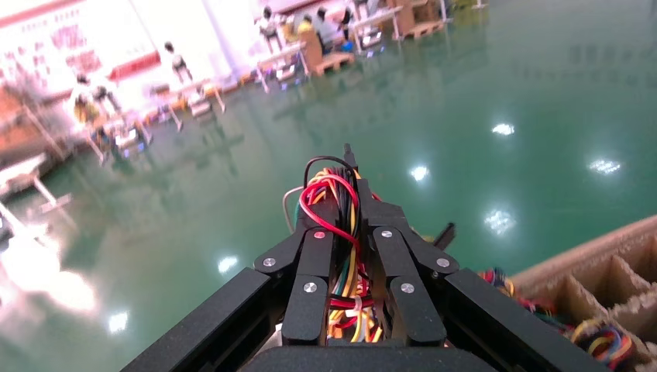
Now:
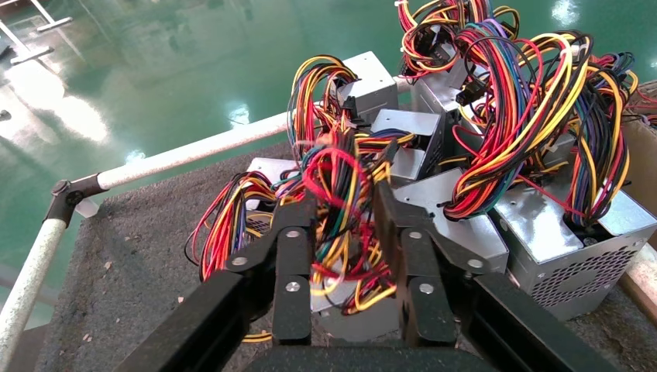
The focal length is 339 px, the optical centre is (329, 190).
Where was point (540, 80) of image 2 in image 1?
hidden
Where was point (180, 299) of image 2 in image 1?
out of view
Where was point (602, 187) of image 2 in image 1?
out of view
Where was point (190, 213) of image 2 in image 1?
out of view
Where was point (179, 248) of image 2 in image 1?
out of view
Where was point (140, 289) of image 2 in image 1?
out of view
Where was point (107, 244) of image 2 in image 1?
out of view
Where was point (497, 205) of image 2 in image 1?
out of view
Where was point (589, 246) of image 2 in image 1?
out of view
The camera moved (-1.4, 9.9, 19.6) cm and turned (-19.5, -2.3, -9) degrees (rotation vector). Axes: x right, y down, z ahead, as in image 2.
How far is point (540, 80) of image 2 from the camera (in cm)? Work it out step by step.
Match in image 1: hidden, so can't triangulate
Depth by eye ≈ 19.7 cm
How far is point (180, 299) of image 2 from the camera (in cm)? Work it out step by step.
Match in image 1: out of view, so can't triangulate
Depth by eye ≈ 42.9 cm
